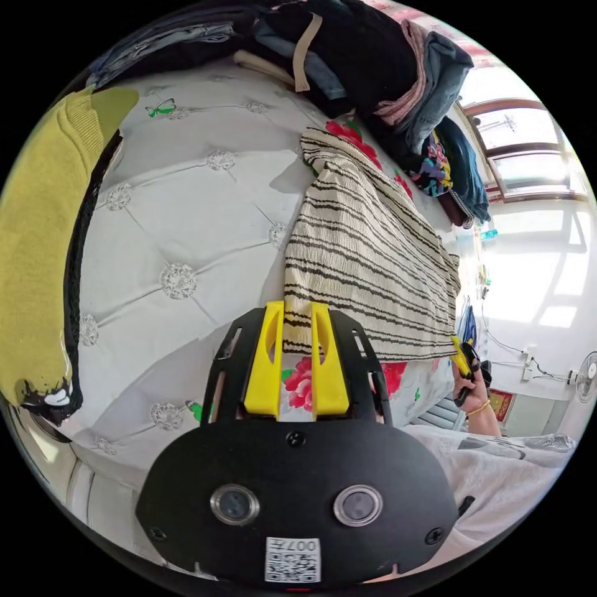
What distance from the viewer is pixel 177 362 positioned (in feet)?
0.465

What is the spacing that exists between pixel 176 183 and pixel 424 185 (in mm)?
569

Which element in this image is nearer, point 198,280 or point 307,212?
point 198,280

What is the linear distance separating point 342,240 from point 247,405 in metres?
0.198

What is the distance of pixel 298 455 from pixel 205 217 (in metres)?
0.198

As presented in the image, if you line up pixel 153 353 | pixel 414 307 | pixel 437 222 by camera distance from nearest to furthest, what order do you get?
pixel 153 353
pixel 414 307
pixel 437 222

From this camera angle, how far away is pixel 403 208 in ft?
0.930

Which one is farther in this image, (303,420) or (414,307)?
(414,307)

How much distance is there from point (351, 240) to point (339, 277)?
52 millimetres

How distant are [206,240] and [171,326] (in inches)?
3.56

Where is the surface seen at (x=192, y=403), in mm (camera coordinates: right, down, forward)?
(-114, 105, 146)

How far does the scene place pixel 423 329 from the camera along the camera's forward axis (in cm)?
30.9

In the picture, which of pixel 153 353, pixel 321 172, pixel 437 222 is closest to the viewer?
pixel 153 353

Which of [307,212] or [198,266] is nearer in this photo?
[198,266]

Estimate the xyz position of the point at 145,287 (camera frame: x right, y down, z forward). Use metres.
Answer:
(-0.147, -0.015, 0.127)

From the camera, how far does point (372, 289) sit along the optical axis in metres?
0.232

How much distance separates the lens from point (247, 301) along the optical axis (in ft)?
0.577

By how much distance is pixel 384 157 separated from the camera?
30.7cm

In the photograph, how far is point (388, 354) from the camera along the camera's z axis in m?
0.258

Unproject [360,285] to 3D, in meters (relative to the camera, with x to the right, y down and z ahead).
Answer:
(0.080, -0.024, 0.220)

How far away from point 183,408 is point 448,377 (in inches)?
33.72

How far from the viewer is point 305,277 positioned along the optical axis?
0.622 ft

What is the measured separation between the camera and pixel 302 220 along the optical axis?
19.5 centimetres
